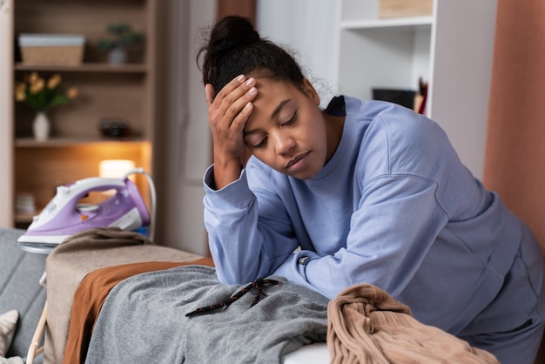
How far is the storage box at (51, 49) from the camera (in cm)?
410.9
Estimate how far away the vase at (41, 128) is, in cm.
423.0
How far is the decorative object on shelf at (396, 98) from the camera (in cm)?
263.7
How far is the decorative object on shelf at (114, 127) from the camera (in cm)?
432.4
